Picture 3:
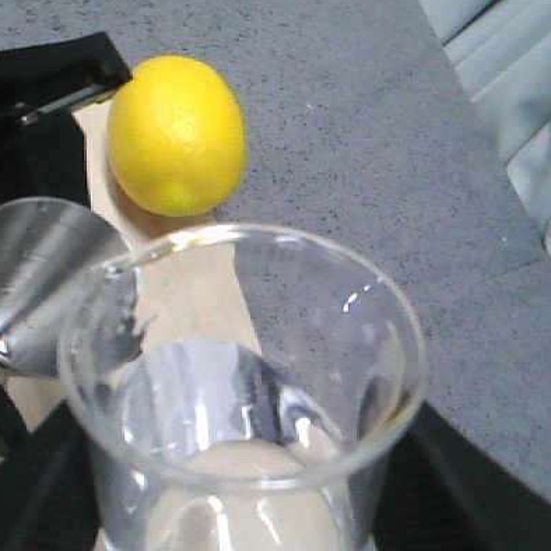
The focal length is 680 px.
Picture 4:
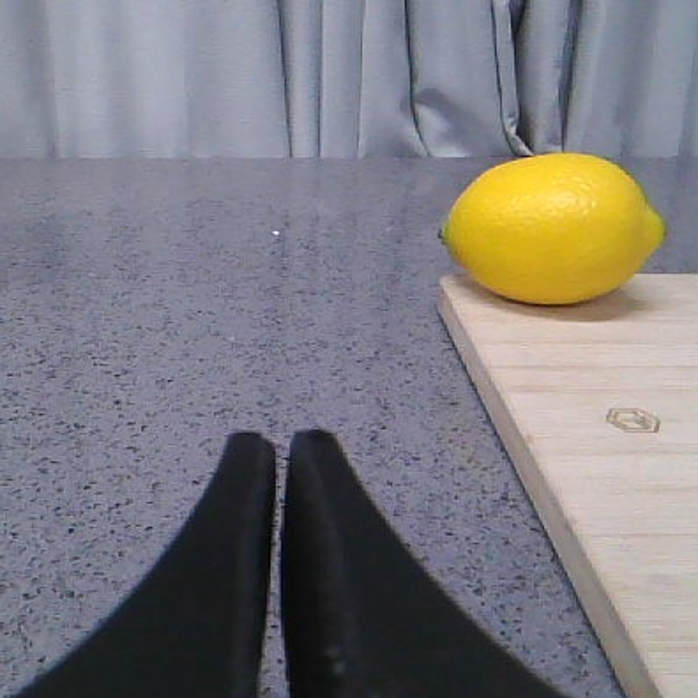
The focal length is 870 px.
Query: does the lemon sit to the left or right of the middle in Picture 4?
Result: right
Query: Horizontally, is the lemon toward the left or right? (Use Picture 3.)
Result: left
